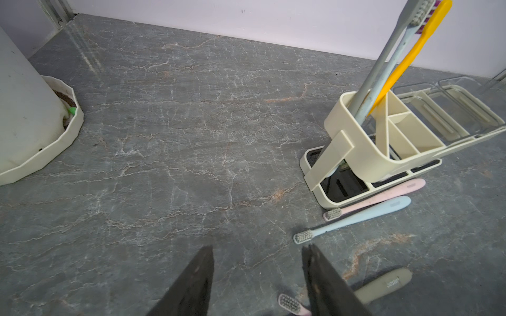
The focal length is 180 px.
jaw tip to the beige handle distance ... 19 centimeters
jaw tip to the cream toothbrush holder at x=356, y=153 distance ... 13 centimeters
